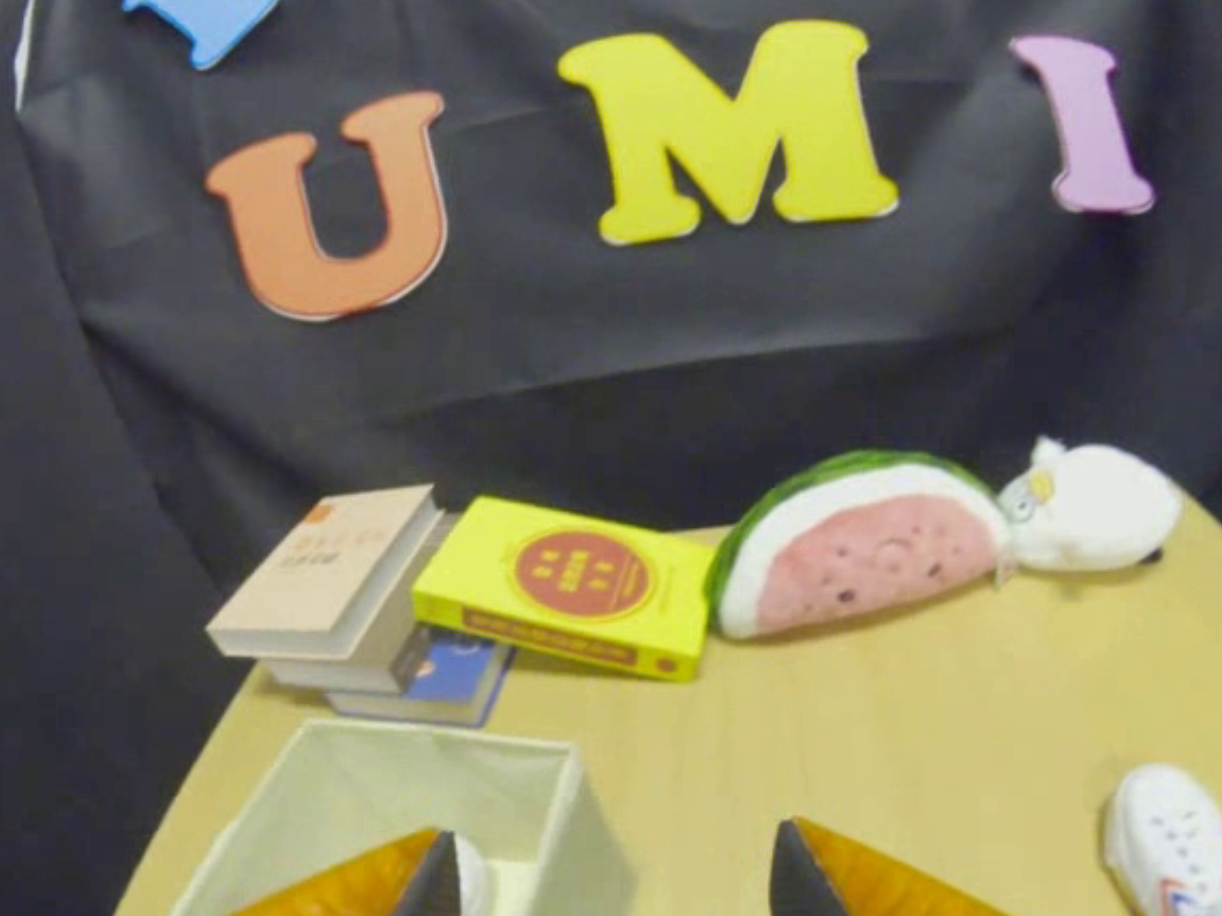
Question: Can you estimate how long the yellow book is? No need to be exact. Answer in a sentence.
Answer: The true length of the yellow book, not its pixel size, is 26cm.

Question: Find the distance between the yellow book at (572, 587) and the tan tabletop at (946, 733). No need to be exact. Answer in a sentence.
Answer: distance from the yellow book to the tan tabletop is roughly 36cm

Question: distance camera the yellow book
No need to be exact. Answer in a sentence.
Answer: Along the camera's viewing axis, the yellow book is 62cm out.

